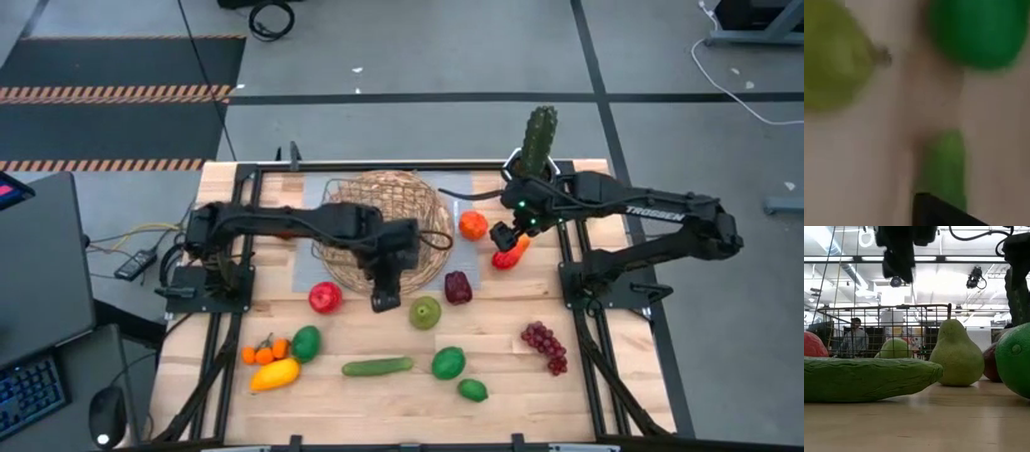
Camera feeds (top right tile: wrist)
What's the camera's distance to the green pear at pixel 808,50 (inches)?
7.9 in
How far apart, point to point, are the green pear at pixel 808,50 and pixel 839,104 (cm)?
4.4 cm
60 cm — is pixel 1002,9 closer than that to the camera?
yes
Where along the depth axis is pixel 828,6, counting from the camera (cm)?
21.5 cm
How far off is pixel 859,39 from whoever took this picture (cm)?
19.8 cm
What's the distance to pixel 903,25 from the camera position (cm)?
31.6 cm
